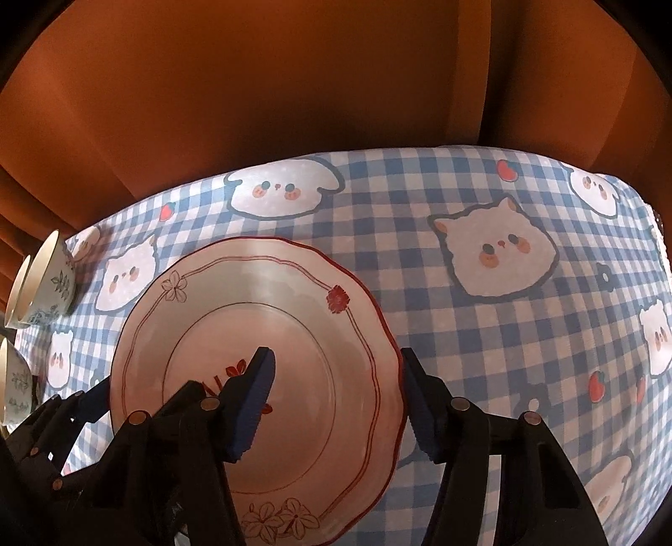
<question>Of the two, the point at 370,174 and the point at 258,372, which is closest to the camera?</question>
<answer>It's the point at 258,372.</answer>
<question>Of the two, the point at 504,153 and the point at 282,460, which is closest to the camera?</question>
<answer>It's the point at 282,460.</answer>
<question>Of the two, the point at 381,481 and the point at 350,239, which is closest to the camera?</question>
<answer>It's the point at 381,481.</answer>
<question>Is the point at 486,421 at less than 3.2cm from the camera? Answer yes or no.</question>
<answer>No</answer>
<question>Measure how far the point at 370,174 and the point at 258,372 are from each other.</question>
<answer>It's about 17.2cm.</answer>
